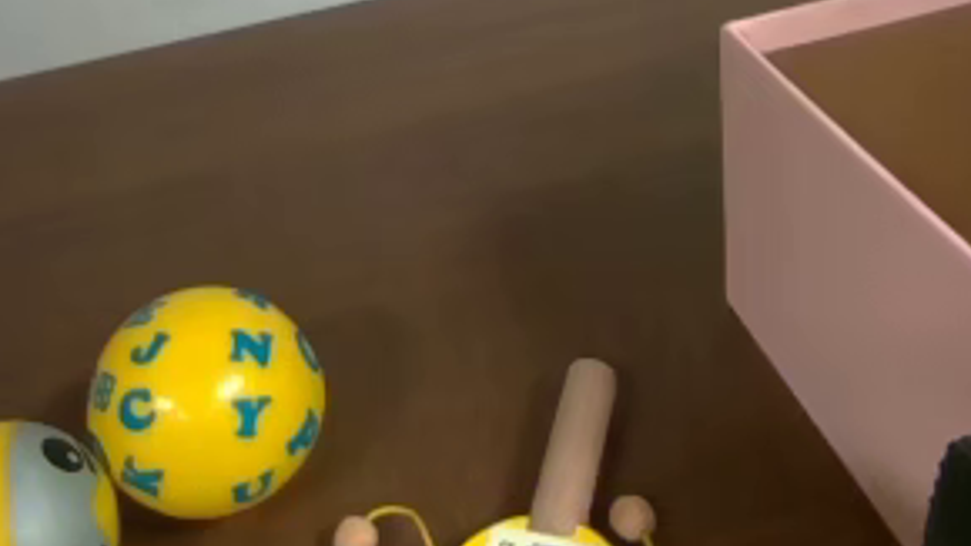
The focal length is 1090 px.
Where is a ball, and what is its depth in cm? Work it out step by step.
Position in the image: (205, 383)
Opposite edges: (104, 456), (311, 346)
Apparent size = sqrt((311 - 104)^2 + (456 - 346)^2) = 234 px
True size: about 6.2 cm
Distance from the camera = focal length * true size / apparent size = 1090 * 6.2 / 234 = 28.9 cm
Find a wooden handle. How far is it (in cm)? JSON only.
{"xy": [587, 396], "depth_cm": 31.3}
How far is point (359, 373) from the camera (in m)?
0.361
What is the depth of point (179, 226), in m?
0.451
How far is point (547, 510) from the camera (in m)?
0.284
